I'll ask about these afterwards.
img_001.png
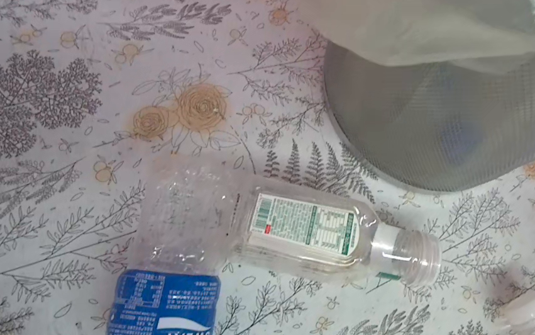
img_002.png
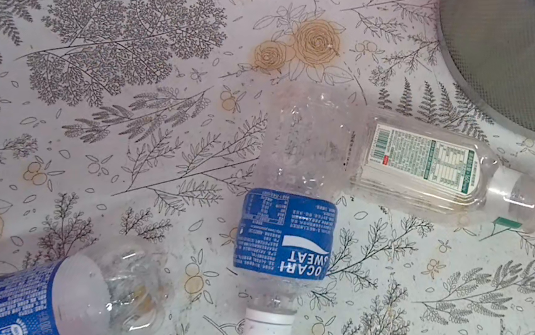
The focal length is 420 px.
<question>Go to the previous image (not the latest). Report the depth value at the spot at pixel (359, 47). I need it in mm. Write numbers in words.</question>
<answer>one hundred eighty-nine millimetres</answer>
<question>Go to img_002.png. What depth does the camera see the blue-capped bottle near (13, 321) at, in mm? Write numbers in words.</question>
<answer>two hundred ninety-two millimetres</answer>
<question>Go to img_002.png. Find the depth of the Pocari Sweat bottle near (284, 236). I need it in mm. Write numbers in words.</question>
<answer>two hundred sixty-nine millimetres</answer>
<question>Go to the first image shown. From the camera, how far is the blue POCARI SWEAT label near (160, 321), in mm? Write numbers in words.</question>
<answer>two hundred eighty-nine millimetres</answer>
